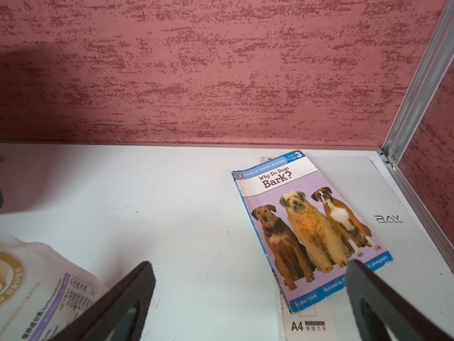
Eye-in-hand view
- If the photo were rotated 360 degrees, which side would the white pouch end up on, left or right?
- left
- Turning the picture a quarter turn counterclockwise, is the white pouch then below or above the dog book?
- below
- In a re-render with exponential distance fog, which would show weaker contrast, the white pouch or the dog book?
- the dog book
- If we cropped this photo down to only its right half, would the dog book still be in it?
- yes
